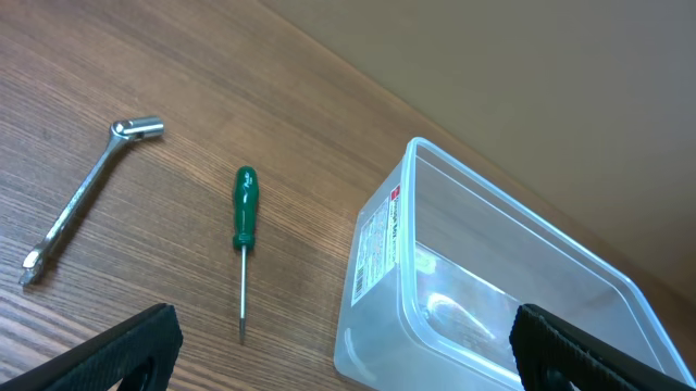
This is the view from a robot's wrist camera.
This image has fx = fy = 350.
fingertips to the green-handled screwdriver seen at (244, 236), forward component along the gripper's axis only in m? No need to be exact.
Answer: 0.14
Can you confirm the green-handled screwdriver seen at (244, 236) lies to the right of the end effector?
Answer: no
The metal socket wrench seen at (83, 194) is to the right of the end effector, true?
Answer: no
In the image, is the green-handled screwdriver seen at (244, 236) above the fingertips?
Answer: yes
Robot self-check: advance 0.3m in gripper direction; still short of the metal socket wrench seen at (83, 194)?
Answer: no
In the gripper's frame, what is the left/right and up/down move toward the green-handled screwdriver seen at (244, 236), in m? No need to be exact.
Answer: 0.07 to the left, 0.06 down
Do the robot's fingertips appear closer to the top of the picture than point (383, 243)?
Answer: no
